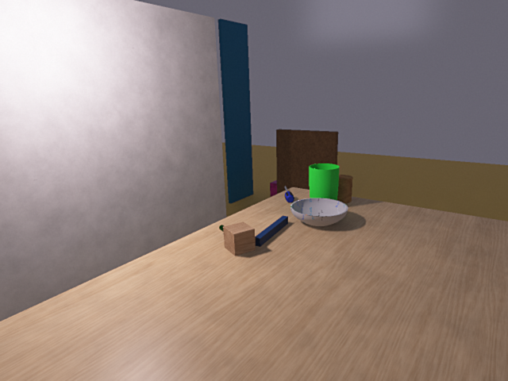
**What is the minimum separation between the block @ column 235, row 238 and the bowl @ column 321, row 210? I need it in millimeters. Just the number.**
135

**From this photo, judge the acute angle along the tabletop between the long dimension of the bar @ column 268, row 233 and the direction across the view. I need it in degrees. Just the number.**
60

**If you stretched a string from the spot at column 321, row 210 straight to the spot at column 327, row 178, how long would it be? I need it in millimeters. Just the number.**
81

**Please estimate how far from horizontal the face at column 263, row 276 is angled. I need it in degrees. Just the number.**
0

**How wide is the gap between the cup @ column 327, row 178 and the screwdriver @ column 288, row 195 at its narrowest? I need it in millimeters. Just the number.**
44

